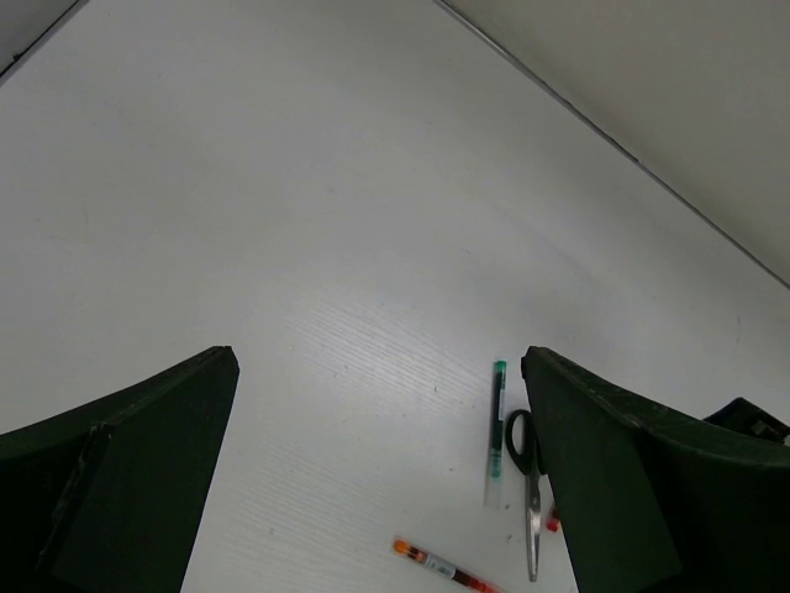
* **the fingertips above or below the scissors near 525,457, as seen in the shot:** above
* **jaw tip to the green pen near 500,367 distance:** 35.1 cm
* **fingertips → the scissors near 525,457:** 36.9 cm
